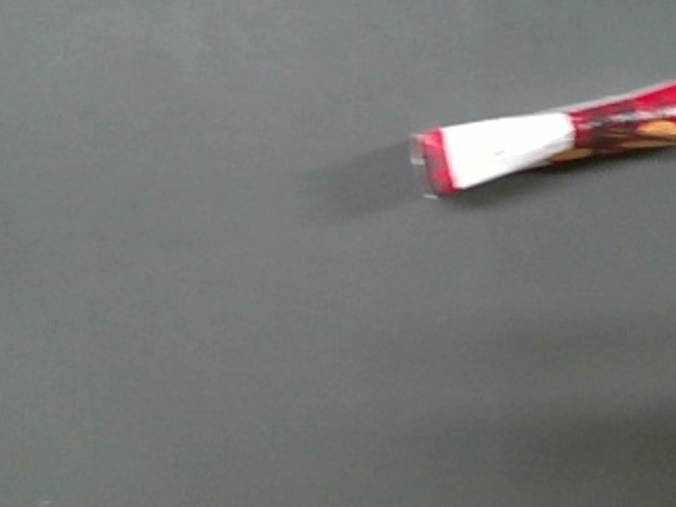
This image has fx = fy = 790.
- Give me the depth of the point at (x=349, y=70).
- approx. 23.1 inches
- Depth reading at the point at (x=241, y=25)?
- approx. 23.2 inches
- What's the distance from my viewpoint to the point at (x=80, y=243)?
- approx. 24.6 inches
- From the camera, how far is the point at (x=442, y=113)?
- approx. 23.0 inches
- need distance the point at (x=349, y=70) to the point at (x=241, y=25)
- approx. 3.3 inches
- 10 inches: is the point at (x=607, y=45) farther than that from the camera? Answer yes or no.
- yes
